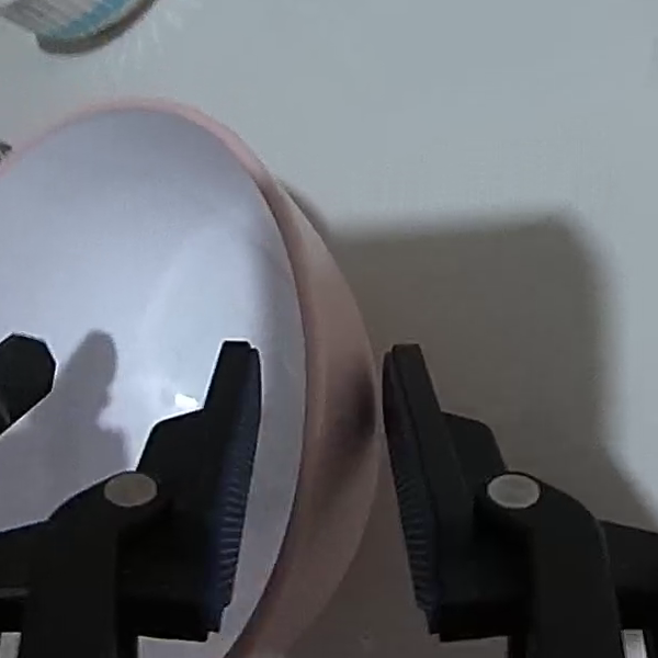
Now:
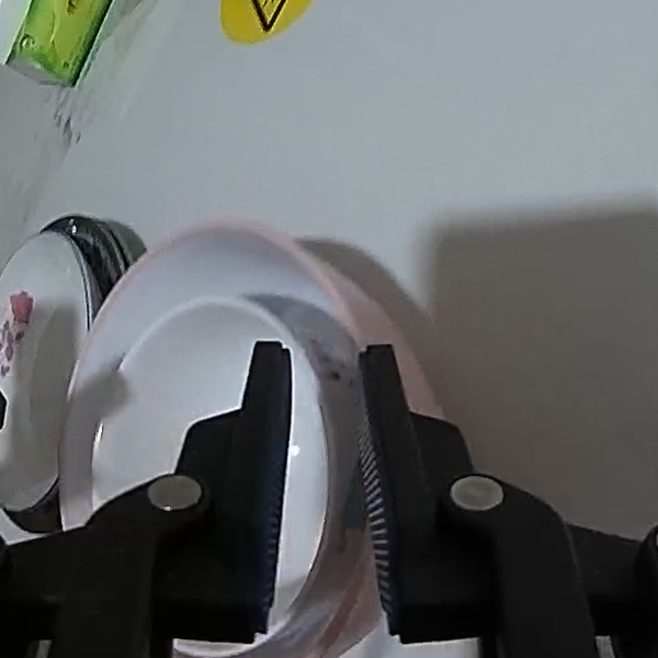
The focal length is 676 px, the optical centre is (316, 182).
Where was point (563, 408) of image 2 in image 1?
[511, 411]
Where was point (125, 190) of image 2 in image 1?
[17, 109]
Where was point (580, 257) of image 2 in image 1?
[549, 230]
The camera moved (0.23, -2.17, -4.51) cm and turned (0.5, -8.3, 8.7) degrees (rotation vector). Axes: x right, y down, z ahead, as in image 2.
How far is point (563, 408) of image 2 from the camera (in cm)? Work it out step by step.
Match in image 1: (511, 411)
Lens distortion: too large to triangulate
Depth ~ 19.5 cm
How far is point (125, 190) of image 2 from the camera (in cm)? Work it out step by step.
Match in image 1: (17, 109)
Lens distortion: too large to triangulate
Depth ~ 42.2 cm
